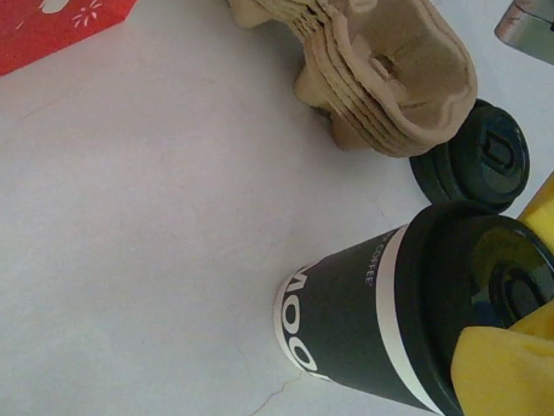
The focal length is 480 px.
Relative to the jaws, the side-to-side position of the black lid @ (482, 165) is 19 cm right.
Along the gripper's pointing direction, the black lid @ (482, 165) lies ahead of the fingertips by 23 cm.
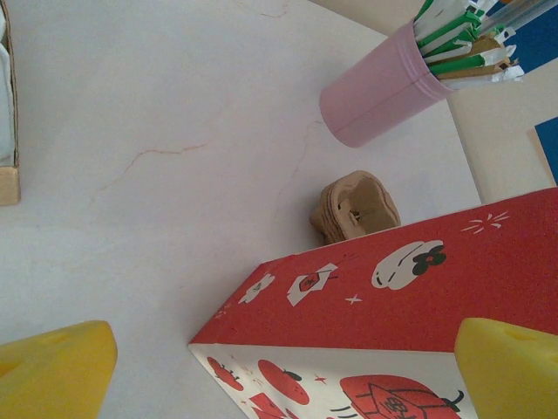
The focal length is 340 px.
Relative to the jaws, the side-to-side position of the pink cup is 13 cm right.
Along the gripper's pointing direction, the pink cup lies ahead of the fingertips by 37 cm.
